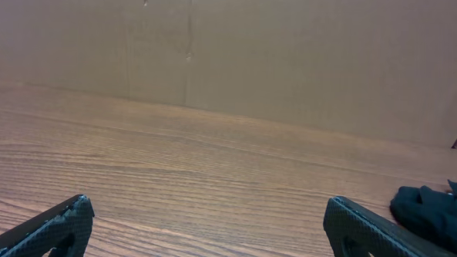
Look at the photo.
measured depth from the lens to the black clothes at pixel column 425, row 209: 36.1 cm.
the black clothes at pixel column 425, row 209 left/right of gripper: Right.
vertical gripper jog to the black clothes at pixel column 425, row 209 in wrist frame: 20.1 cm down.
